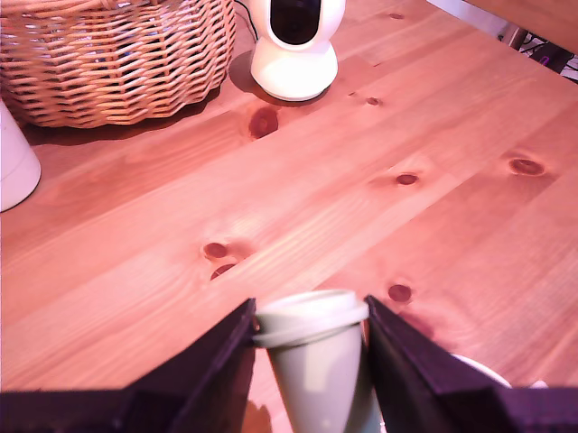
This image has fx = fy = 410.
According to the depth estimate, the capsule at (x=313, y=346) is 4.1 inches from the camera.
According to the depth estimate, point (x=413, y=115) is 14.6 inches from the camera.
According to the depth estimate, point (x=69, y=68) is 10.5 inches from the camera.
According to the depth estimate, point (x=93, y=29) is 10.1 inches from the camera.
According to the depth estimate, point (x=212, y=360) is 3.6 inches from the camera.
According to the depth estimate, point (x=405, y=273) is 10.8 inches from the camera.
